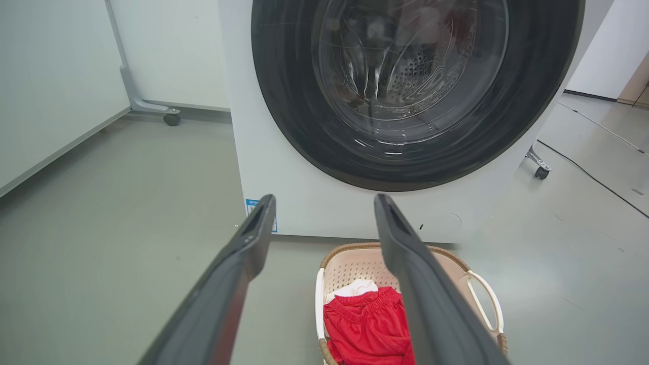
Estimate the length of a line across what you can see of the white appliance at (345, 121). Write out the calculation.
Actual size ≈ 57.6 cm
Edge pixels: (232, 121), (543, 121)
Size in the image = 543 − 232 = 311 px
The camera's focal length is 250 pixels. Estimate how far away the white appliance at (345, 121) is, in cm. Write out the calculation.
Distance from the camera = focal length × actual size ÷ size in the image = 250 × 57.6 ÷ 311 = 46.3 cm
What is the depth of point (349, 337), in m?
0.443
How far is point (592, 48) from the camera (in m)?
0.374
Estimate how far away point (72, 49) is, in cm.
75.8
